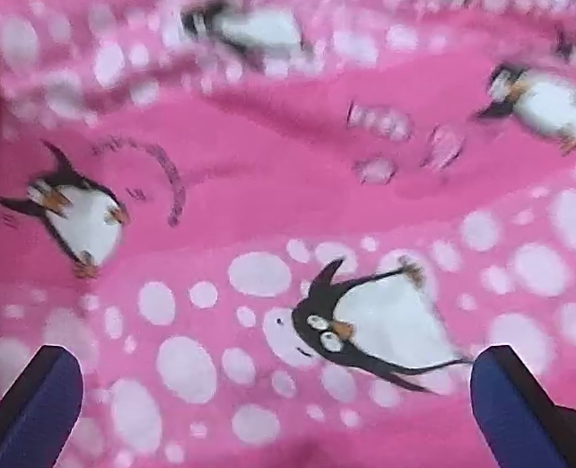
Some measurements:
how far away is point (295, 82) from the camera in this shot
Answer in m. That's 0.213 m.
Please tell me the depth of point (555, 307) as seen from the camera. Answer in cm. Estimated at 17.7 cm.
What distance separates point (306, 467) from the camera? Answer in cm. Its depth is about 15.3 cm.
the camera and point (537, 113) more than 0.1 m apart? yes
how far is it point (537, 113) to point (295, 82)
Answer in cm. Straight line: 9.8 cm.
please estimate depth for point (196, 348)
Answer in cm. That's 17.0 cm.
